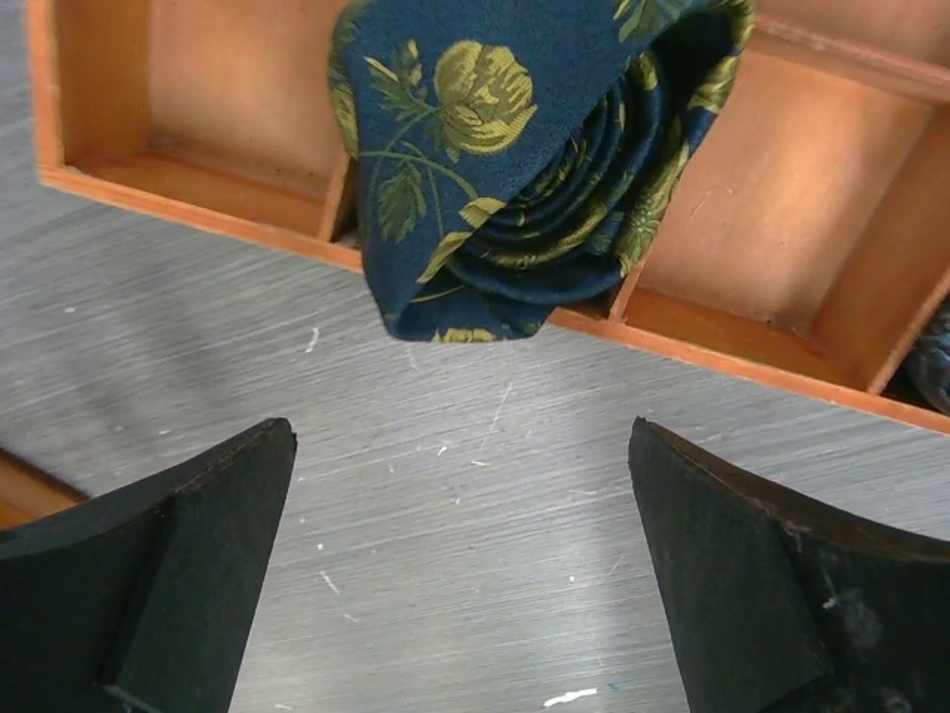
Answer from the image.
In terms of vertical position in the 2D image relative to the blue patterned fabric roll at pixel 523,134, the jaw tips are further down.
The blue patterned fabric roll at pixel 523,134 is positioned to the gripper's right.
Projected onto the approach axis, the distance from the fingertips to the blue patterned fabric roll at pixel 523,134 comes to 4 cm.
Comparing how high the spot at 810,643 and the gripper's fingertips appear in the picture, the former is lower.
